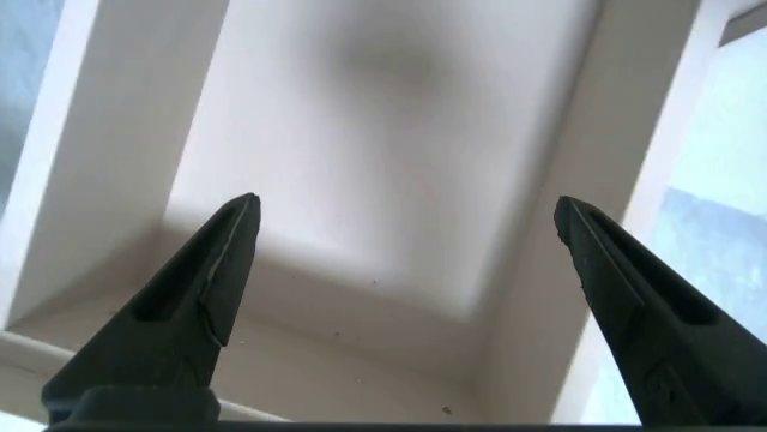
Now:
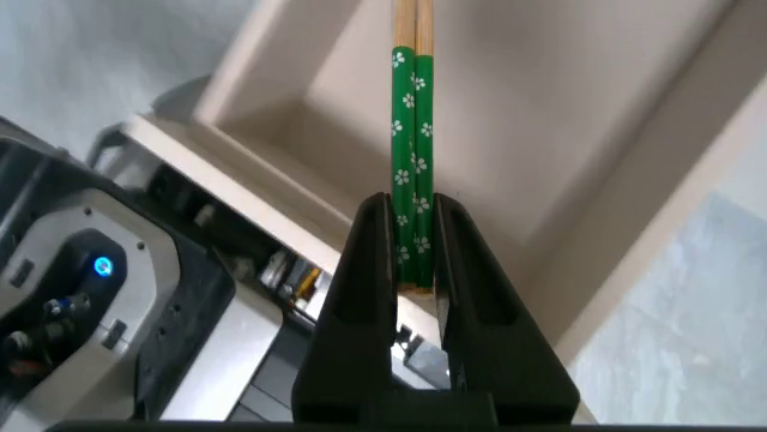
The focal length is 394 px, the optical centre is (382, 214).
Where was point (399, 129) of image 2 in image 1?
moved
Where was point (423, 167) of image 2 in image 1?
moved
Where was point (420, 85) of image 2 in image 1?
moved
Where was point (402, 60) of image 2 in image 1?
moved
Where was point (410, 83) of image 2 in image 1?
moved
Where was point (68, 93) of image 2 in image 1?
out of view
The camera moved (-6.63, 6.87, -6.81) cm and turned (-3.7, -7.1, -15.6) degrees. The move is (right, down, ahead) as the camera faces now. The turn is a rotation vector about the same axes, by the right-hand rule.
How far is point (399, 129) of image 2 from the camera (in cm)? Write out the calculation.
Match in image 1: it moved, so can't triangulate
Depth ≈ 12.1 cm
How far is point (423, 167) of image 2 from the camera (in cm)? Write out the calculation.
Match in image 1: it moved, so can't triangulate
Depth ≈ 12.0 cm
